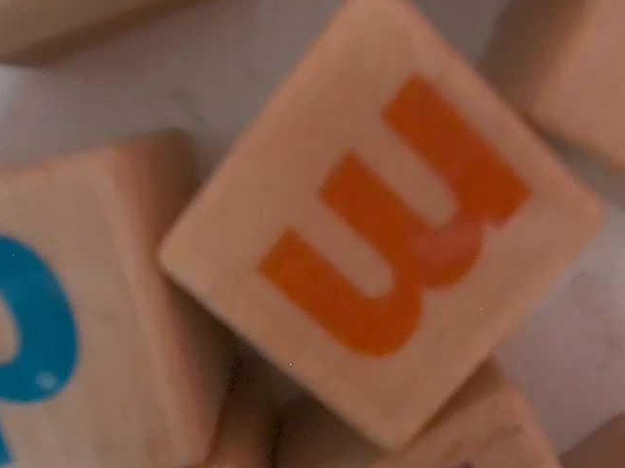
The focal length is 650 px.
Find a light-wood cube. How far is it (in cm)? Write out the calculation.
Location: (376, 237)
Edges: (271, 359), (491, 91)
Size in pixels = √((491 - 271)² + (359 - 91)²) = 347 px
Real size ≈ 2.9 cm
Distance = focal length × real size / size in pixels = 650 × 2.9 / 347 = 5.4 cm
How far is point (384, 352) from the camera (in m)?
0.060
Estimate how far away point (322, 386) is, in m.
0.061
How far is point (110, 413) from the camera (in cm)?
6.1
